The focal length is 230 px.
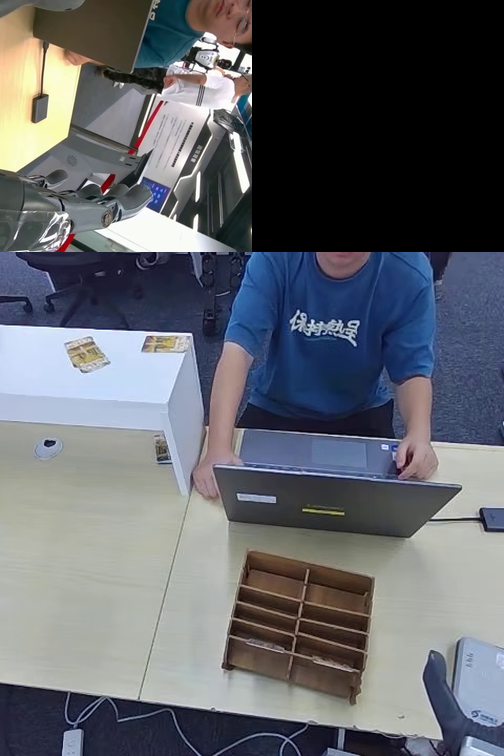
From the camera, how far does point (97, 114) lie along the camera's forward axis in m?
3.49

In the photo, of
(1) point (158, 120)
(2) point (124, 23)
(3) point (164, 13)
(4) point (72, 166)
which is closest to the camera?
(2) point (124, 23)

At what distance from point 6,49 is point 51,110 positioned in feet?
0.88

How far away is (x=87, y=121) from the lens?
10.627 feet

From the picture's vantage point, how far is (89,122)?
3295 mm

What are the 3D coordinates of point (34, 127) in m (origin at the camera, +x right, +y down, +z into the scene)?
(-0.259, 0.005, 0.610)

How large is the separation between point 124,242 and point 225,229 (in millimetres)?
1587

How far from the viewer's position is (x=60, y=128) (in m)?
0.76

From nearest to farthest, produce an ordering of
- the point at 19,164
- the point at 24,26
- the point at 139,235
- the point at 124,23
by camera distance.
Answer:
1. the point at 124,23
2. the point at 24,26
3. the point at 19,164
4. the point at 139,235

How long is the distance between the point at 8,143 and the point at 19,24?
0.28 m

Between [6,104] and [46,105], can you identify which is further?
[46,105]

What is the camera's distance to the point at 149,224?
137.65 inches

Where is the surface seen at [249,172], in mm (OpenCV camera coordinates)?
(1879, 718, 3746)

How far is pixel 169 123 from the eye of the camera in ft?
21.43

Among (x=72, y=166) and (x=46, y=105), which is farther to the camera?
(x=72, y=166)

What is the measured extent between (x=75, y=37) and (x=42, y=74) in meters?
0.19

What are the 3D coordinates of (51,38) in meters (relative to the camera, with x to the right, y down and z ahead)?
(-0.150, -0.177, 0.442)

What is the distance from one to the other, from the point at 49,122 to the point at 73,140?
3.687ft

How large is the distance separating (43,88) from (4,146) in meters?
0.18

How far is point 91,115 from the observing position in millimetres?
3305

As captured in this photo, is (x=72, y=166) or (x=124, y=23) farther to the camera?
(x=72, y=166)

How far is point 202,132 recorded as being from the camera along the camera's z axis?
6.24 m

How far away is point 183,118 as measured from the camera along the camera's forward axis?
252.59 inches
